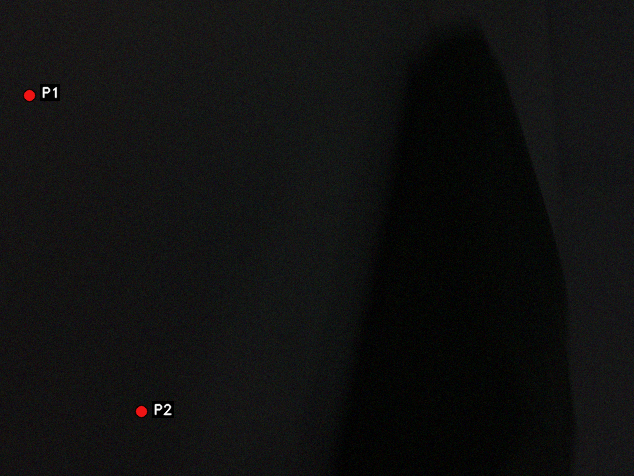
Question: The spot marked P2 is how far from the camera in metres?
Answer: 0.125 meters.

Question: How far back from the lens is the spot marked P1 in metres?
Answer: 0.102 meters.

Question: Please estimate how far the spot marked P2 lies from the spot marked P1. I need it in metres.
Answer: 0.062 meters.

